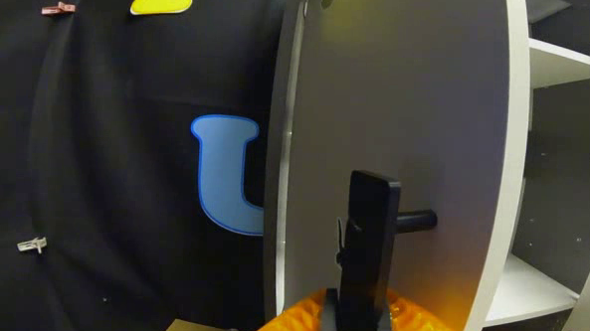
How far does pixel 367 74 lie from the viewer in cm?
19.9

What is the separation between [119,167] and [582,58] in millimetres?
949

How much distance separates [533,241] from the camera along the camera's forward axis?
482mm

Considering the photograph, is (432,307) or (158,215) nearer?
(432,307)

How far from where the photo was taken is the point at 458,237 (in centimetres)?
12.8

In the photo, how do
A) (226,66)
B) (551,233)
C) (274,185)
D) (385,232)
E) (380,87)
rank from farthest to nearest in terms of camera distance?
(226,66)
(551,233)
(274,185)
(380,87)
(385,232)

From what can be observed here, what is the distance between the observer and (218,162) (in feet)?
2.295

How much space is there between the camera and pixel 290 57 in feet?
0.936

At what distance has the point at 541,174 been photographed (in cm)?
48.1

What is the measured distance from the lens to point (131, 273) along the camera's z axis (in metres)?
0.763

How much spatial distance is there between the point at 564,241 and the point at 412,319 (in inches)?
19.63

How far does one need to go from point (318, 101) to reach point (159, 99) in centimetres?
56.1

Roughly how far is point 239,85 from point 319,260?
0.537 meters

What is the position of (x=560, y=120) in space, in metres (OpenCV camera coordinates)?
(0.474, -0.088, 0.422)

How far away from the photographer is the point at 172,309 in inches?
30.36

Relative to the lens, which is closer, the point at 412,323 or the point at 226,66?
the point at 412,323

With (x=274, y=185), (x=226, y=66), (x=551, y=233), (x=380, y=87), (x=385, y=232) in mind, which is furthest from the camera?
(x=226, y=66)

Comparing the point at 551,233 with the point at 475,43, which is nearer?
the point at 475,43

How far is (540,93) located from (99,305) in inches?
52.33

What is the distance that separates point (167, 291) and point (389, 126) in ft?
2.719

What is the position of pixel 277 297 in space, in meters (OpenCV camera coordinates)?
(-0.024, 0.161, 0.317)

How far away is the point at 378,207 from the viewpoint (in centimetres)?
11.2

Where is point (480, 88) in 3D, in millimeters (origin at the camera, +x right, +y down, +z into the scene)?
(80, -38, 119)
